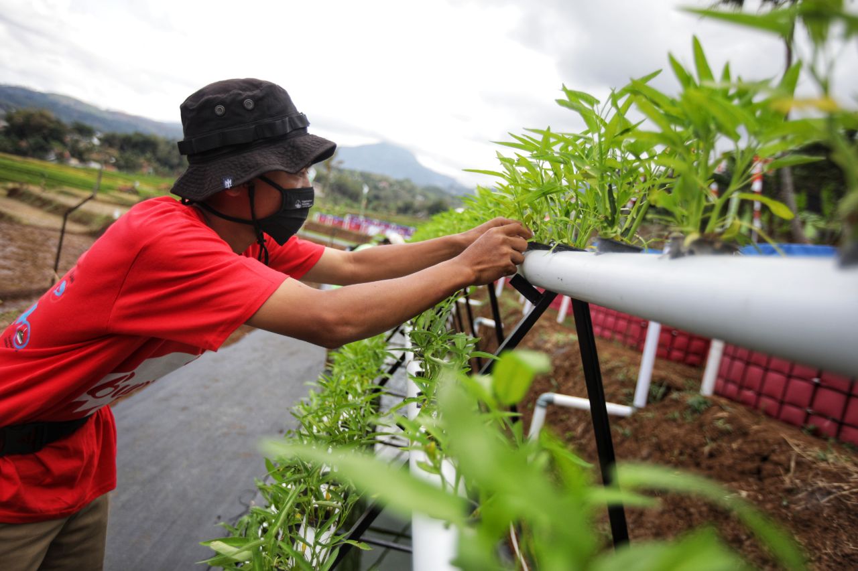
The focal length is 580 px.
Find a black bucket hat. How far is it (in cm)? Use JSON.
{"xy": [242, 137], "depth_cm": 88.4}
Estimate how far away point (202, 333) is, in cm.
74.8
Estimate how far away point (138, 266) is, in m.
0.75
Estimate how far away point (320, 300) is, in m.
0.75
